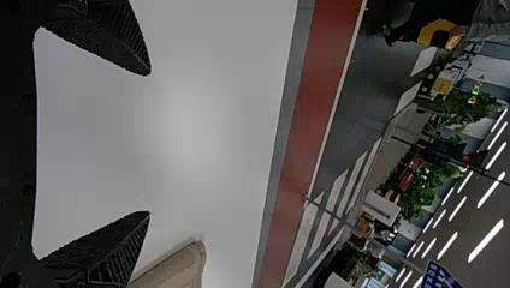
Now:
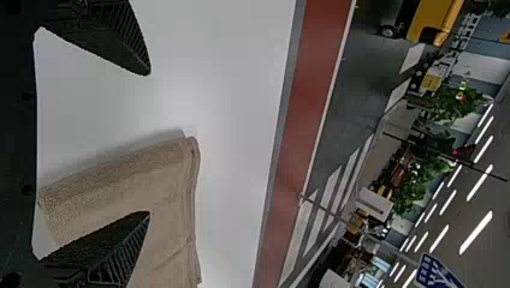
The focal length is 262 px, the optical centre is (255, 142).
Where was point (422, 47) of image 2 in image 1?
[434, 50]
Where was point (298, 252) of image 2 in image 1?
[303, 254]
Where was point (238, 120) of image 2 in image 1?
[236, 127]
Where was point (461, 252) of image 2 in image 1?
[470, 260]
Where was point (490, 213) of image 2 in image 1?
[501, 221]
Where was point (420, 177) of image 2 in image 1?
[429, 181]
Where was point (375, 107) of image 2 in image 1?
[384, 110]
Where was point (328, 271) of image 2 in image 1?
[333, 274]
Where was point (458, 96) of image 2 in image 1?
[471, 100]
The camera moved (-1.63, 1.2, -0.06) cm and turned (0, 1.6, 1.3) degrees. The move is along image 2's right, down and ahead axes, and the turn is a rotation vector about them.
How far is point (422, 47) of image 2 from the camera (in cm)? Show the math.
Same point in image 1: (434, 50)
Lens distortion: small
With the camera's turn undone = (434, 50) rotated by (0, -1.6, -1.3) degrees = (421, 48)
Disparity in x = 421 - 422 = -1 px, too small to triangulate
Depth by eye ~ 664.7 cm
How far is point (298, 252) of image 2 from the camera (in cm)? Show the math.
Same point in image 1: (303, 254)
Lens distortion: small
With the camera's turn undone = (303, 254) rotated by (0, -1.6, -1.3) degrees = (298, 252)
Disparity in x = 298 - 298 = 0 px, too small to triangulate
Depth by eye ~ 496.5 cm
